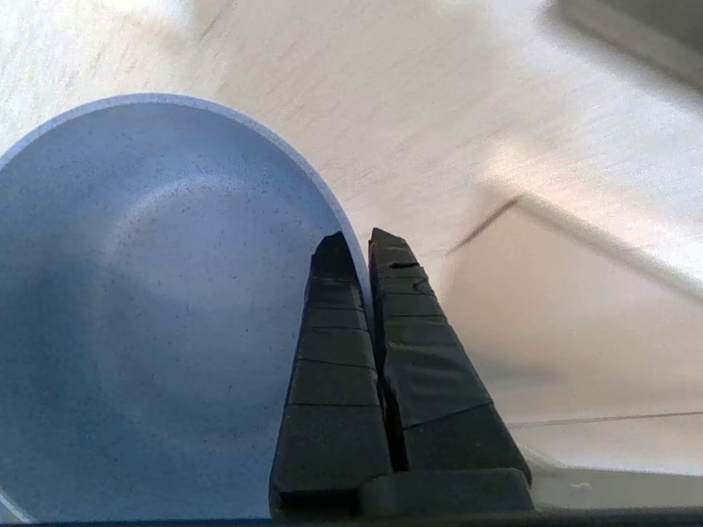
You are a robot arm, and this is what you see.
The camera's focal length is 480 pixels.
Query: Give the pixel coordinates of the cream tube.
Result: Cream tube not found.
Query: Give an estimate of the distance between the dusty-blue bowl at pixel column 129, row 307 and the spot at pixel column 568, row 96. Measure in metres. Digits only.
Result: 0.319
